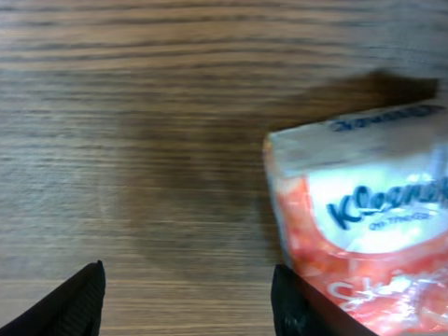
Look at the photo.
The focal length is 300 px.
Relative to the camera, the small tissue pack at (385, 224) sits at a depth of 3.1 inches.
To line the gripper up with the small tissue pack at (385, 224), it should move 2.0 inches right and 1.0 inches up.
